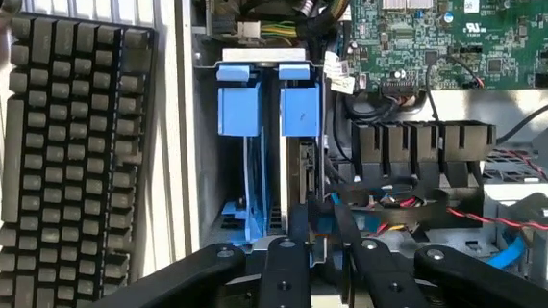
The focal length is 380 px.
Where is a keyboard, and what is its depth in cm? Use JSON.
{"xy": [72, 154], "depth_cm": 33.5}
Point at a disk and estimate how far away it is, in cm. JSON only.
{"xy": [301, 112], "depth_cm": 20.6}
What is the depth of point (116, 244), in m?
0.342
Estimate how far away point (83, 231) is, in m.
0.341
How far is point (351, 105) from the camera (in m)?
0.339
